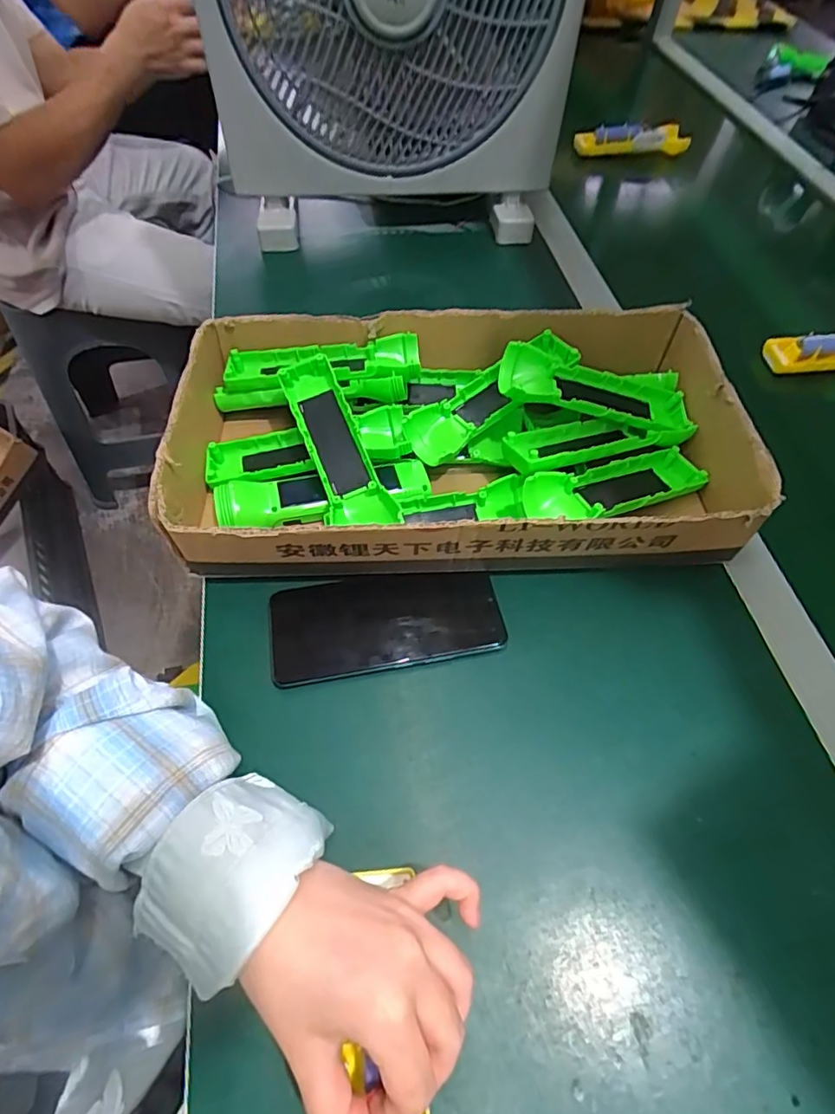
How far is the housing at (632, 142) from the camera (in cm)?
85.5
